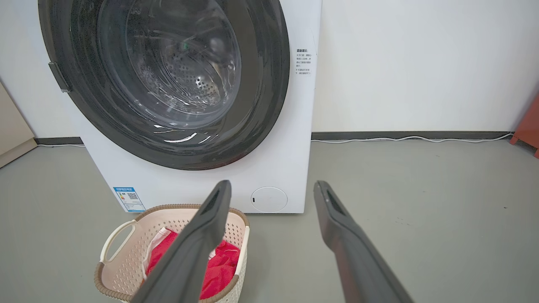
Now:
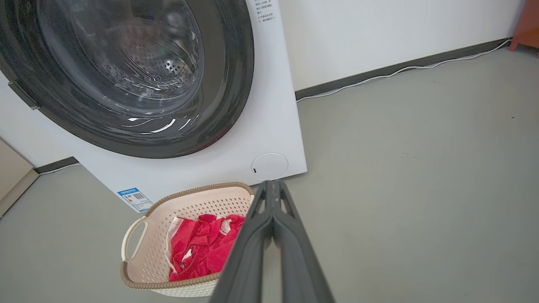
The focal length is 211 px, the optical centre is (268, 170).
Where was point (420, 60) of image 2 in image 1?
[427, 133]
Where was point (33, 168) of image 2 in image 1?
[33, 137]
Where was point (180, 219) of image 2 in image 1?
[168, 230]
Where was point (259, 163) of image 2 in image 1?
[259, 194]
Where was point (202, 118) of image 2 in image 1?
[220, 140]
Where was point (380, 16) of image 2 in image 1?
[398, 86]
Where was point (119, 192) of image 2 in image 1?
[115, 188]
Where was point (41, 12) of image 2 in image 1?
[102, 10]
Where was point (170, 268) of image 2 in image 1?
[143, 280]
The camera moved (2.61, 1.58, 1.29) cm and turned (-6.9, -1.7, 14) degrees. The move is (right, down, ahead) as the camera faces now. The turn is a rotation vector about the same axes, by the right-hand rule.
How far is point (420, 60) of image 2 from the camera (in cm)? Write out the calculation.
In image 1: (427, 133)
Lens distortion: small
Without the rotation = (427, 133) rotated by (6.9, 1.7, -14) degrees = (426, 64)
Disparity in x = 426 - 420 = 6 px, too small to triangulate
Estimated depth: about 81.8 cm
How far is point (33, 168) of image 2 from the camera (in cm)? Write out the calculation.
In image 1: (33, 137)
Lens distortion: too large to triangulate
Estimated depth: about 105.4 cm
